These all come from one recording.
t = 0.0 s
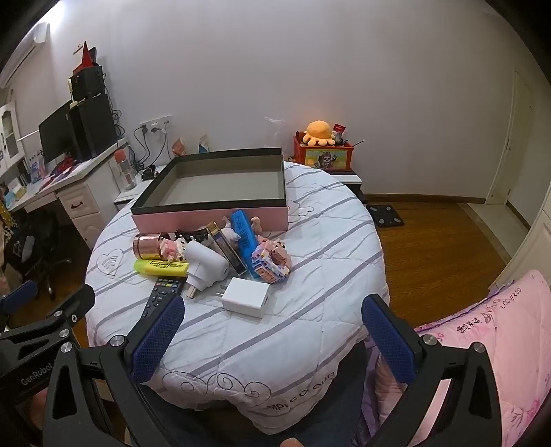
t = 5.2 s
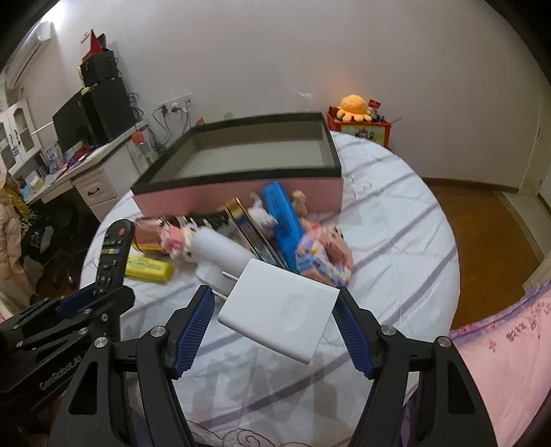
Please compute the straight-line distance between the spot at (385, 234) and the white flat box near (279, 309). 169mm
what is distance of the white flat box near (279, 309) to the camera 92mm
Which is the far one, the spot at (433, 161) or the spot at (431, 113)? the spot at (433, 161)
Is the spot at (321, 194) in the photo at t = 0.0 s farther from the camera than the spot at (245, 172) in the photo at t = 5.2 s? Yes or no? yes
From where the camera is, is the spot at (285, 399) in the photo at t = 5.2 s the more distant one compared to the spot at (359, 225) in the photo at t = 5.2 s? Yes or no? no
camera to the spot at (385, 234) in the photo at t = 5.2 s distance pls 207mm
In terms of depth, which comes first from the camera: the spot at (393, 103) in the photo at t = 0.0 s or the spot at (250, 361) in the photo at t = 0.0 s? the spot at (250, 361) in the photo at t = 0.0 s
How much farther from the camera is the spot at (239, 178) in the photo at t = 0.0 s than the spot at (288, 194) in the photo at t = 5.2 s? 253mm
